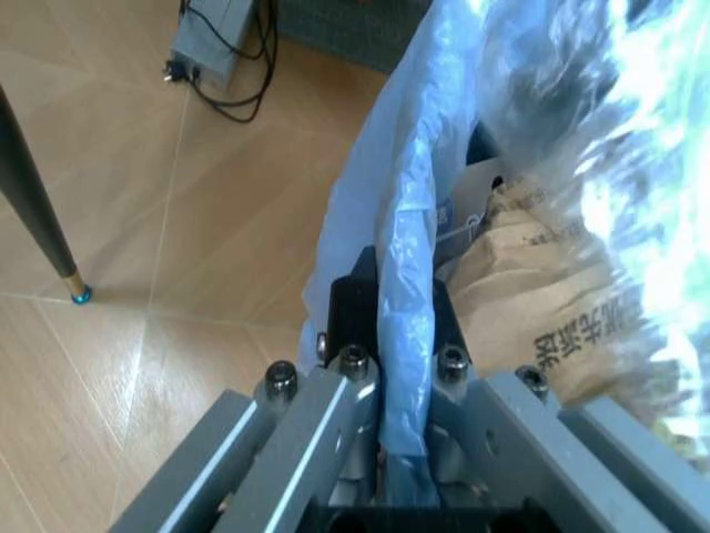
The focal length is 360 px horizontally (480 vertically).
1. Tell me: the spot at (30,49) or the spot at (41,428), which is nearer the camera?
The spot at (41,428).
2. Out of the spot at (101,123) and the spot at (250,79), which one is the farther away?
The spot at (250,79).
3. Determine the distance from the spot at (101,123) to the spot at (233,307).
Approximately 42.9 centimetres.
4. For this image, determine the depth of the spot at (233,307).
Approximately 79.0 centimetres.
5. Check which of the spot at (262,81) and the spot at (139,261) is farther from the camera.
The spot at (262,81).
